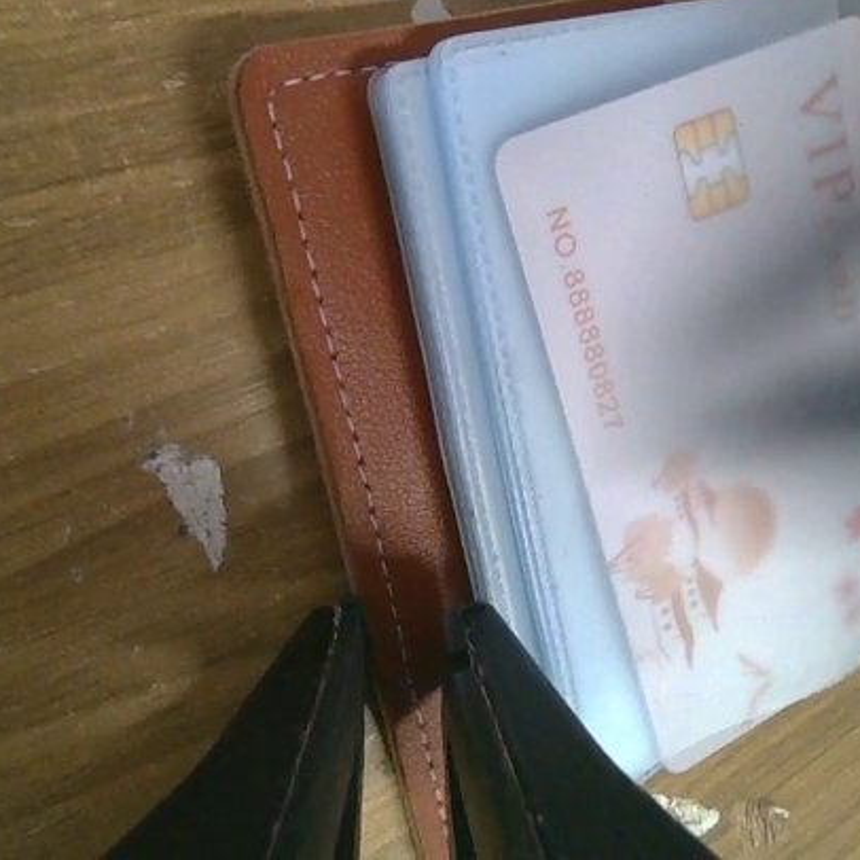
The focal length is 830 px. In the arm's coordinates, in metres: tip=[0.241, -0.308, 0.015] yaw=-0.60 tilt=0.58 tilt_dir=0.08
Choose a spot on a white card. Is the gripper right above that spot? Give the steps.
White card: at (708, 236)
Spot straight below the gripper: (399, 654)
Offset right in the image ≈ 0.035 m
Offset up in the image ≈ 0.047 m
Image right, in the arm's axes = (cos(yaw), sin(yaw)) = (cos(-0.60), sin(-0.60)) = (0.825, -0.565)
Image up, in the arm's axes = (-sin(yaw), cos(yaw)) = (0.565, 0.825)
Move = offset right × image right + offset up × image up = 0.035 × (0.825, -0.565) + 0.047 × (0.565, 0.825) = (0.055, 0.019) m
Target = tip + move = (0.241, -0.308) + (0.055, 0.019) = (0.296, -0.289) m
Distance to move = √(0.055² + 0.019²) = 0.058 m
Lined up (within 0.02 m)? 0.058 ≥ 0.02, so no
